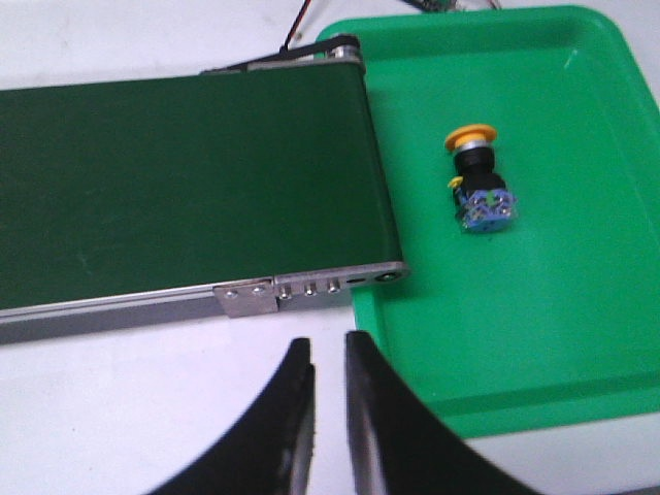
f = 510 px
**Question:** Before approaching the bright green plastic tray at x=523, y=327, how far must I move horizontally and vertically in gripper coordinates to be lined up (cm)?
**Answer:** 12.9 cm right, 10.9 cm down

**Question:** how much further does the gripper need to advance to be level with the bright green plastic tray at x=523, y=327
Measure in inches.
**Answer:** 8.1 in

